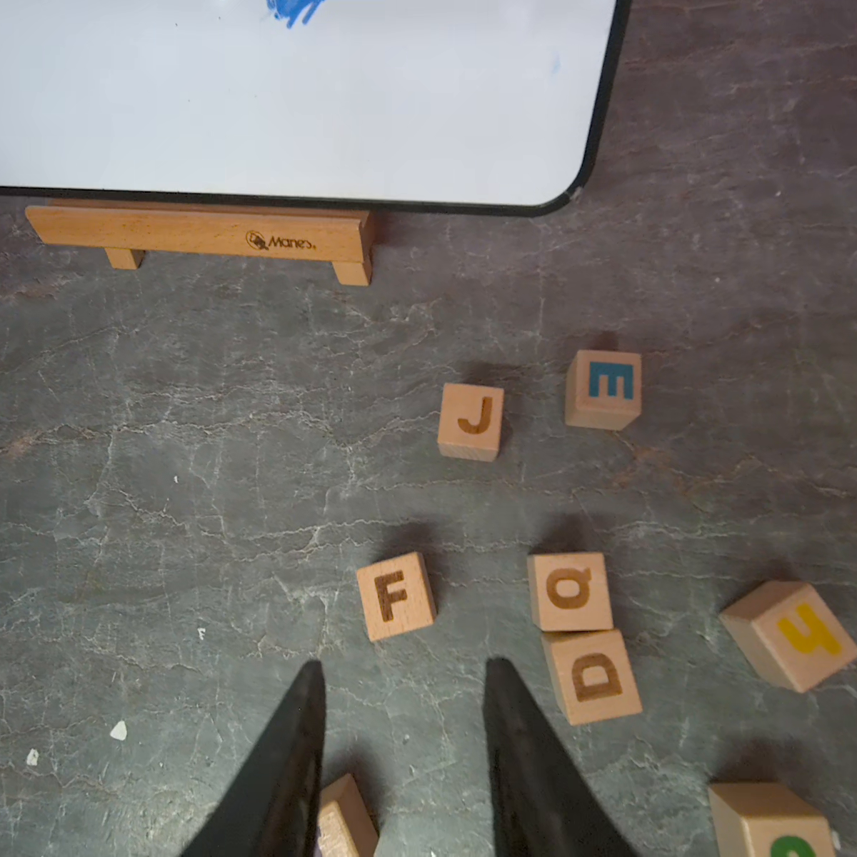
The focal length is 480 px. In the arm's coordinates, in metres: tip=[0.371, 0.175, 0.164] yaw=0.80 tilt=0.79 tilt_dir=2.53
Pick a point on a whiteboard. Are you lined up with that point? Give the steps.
Whiteboard: at (438, 102)
Where the gripper would land if lowered vertically: (451, 631)
Error right in the image ≈ 0.006 m (measured in the arm's xy plane; from this camera angle, the point appears left of the landing spot)
Error up in the image ≈ 0.201 m
Image right, in the arm's axes = (cos(yaw), sin(yaw)) = (cos(0.80), sin(0.80)) = (0.697, 0.717)
Image up, in the arm's axes = (-sin(yaw), cos(yaw)) = (-0.717, 0.697)
Move = error right × image right + error up × image up = 0.006 × (0.697, 0.717) + 0.201 × (-0.717, 0.697) = (-0.140, 0.144) m
Target = tip + move = (0.371, 0.175) + (-0.140, 0.144) = (0.231, 0.319) m
Length of the move = √((-0.140)² + 0.144²) = 0.201 m
Lined up (within 0.02 m)? 0.201 ≥ 0.02, so no
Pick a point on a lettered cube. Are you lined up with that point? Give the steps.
Lettered cube: at (795, 644)
Where the gripper would land if lowered vertically: (451, 631)
Error right in the image ≈ 0.138 m
Error up in the image ≈ -0.001 m
Image right, in the arm's axes = (cos(yaw), sin(yaw)) = (cos(0.80), sin(0.80)) = (0.697, 0.717)
Image up, in the arm's axes = (-sin(yaw), cos(yaw)) = (-0.717, 0.697)
Move = error right × image right + error up × image up = 0.138 × (0.697, 0.717) + (-0.001) × (-0.717, 0.697) = (0.097, 0.098) m
Target = tip + move = (0.371, 0.175) + (0.097, 0.098) = (0.468, 0.273) m
Length of the move = √(0.097² + 0.098²) = 0.138 m
Lined up (within 0.02 m)? 0.138 ≥ 0.02, so no
